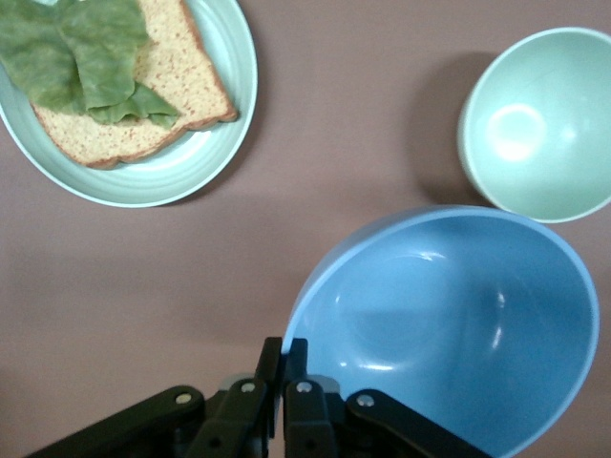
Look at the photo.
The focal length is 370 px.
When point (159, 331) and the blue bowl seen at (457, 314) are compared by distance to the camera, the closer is the blue bowl seen at (457, 314).
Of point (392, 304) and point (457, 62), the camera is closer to point (392, 304).
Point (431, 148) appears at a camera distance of 0.318 m.
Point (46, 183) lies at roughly 0.315 m from the camera.
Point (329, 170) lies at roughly 0.319 m from the camera.
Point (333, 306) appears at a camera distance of 0.189 m.
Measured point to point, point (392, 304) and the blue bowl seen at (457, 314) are 0.034 m apart.
